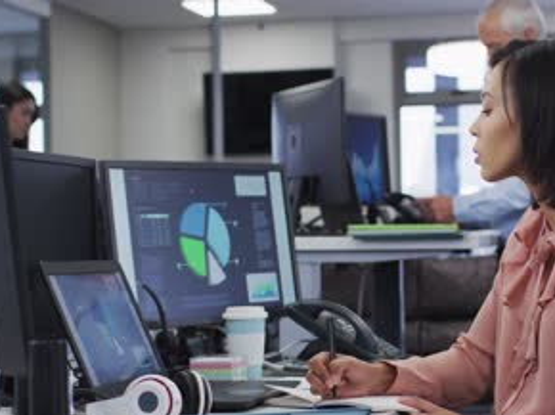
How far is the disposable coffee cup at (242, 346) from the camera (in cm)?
204.5
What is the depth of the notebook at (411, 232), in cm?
338.9
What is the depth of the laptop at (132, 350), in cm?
163.5
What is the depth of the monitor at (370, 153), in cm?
476.6
